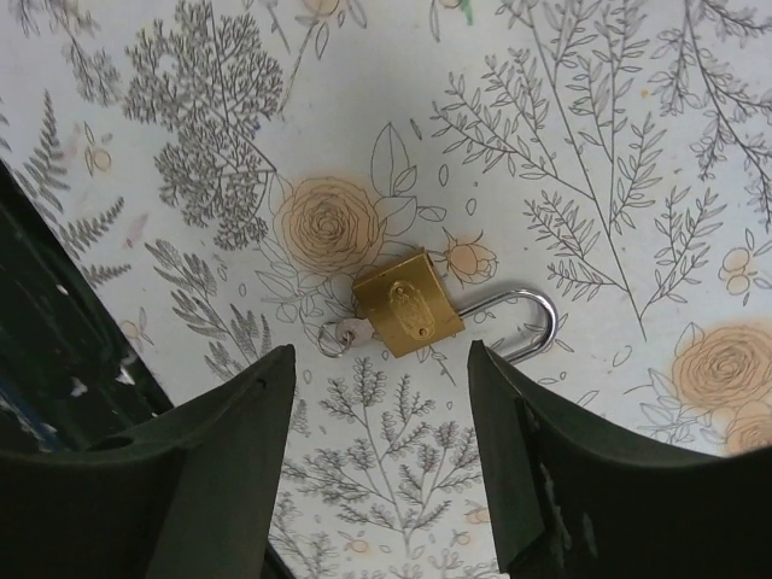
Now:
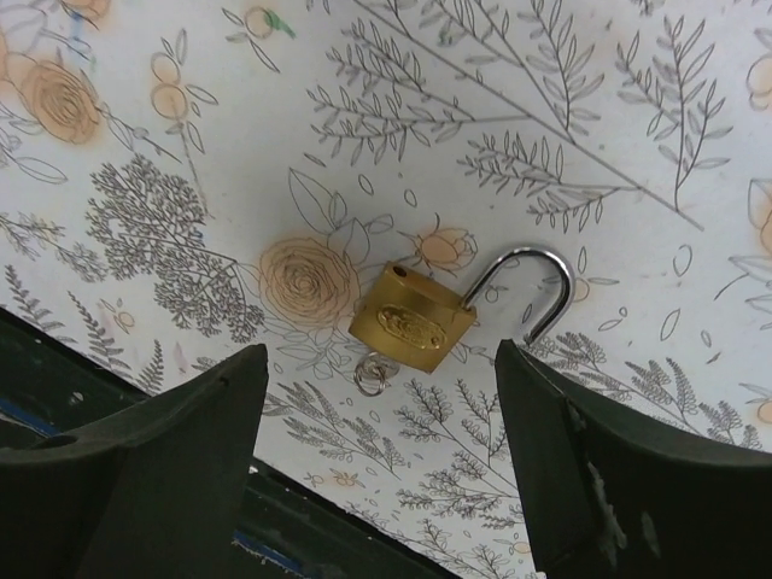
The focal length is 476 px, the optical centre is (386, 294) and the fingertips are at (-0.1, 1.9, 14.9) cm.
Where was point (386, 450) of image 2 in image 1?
[295, 412]
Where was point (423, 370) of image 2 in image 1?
[392, 353]
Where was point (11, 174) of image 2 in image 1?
out of view
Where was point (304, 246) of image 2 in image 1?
[352, 194]
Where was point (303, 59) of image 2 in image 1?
[464, 46]
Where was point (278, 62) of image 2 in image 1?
[443, 33]
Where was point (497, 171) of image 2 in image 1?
[547, 225]
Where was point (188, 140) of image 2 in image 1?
[312, 38]
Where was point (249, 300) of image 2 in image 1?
[261, 213]
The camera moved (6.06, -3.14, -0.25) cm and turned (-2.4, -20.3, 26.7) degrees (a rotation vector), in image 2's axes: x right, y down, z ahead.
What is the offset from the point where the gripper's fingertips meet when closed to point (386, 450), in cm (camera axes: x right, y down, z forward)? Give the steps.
In image 1: (295, 412)
Lens distortion: small
With the camera's turn undone = (295, 412) rotated by (2.4, 20.3, -26.7) degrees = (518, 382)
Disparity in x = 518 - 386 = 132 px
Pixels from centre = 518 - 386 = 132 px
Depth = (focal length * move right - pixels from centre * move ahead) / disparity = (476 * 6.06 - 132 * (-0.25)) / 132 = (2884.56 - (-33)) / 132 = 2917.56 / 132 = 22.1 cm
Right of the camera = (x - centre x) * depth / focal length = (386 - 386) * 22.1 / 476 = 0.0 cm
Down from the camera = (y - centre y) * depth / focal length = (450 - 294) * 22.1 / 476 = 7.2 cm
Offset = (right, down, depth) - fingertips = (0.0, 7.2, 22.1) - (-0.1, 1.9, 14.9) = (0.1, 5.3, 7.2) cm
Would closing now pinch that exact spot? no
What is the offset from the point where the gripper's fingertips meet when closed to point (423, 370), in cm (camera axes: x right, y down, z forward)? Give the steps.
In image 1: (392, 353)
Lens distortion: small
With the camera's turn undone = (392, 353) rotated by (2.4, 20.3, -26.7) degrees = (586, 287)
Disparity in x = 586 - 423 = 163 px
Pixels from centre = 586 - 386 = 200 px
Depth = (focal length * move right - pixels from centre * move ahead) / disparity = (476 * 6.06 - 200 * (-0.25)) / 163 = (2884.56 - (-50)) / 163 = 2934.56 / 163 = 18.0 cm
Right of the camera = (x - centre x) * depth / focal length = (423 - 386) * 18.0 / 476 = 1.4 cm
Down from the camera = (y - centre y) * depth / focal length = (370 - 294) * 18.0 / 476 = 2.9 cm
Offset = (right, down, depth) - fingertips = (1.4, 2.9, 18.0) - (-0.1, 1.9, 14.9) = (1.5, 1.0, 3.1) cm
Would closing now pinch that exact spot? no
